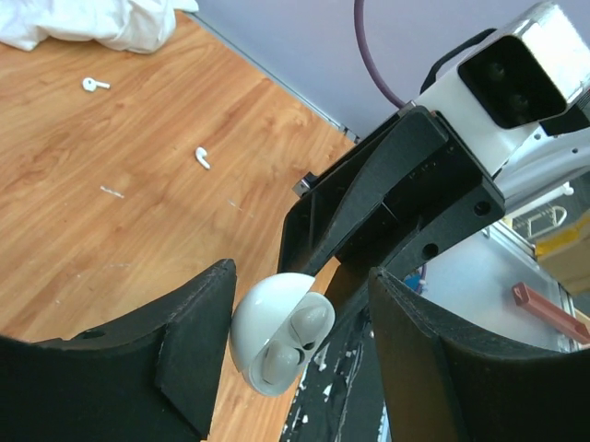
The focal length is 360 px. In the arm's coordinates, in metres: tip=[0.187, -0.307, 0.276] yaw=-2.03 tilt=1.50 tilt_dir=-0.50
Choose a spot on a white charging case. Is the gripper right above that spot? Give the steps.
White charging case: at (269, 352)
Where the gripper would land: (298, 268)
Error right in the picture ≈ -0.004 m
Error up in the picture ≈ -0.031 m
Picture right, in the arm's axes = (cos(yaw), sin(yaw)) = (cos(-2.03), sin(-2.03)) = (-0.443, -0.896)
Picture up, in the arm's axes = (-sin(yaw), cos(yaw)) = (0.896, -0.443)
Move = error right * picture right + error up * picture up = -0.004 * (-0.443, -0.896) + (-0.031) * (0.896, -0.443) = (-0.026, 0.017) m
New position = tip + move = (0.187, -0.307) + (-0.026, 0.017) = (0.161, -0.290) m
Length of the move = sqrt((-0.026)^2 + 0.017^2) = 0.031 m
Lined up (within 0.02 m)? 0.031 >= 0.02, so no
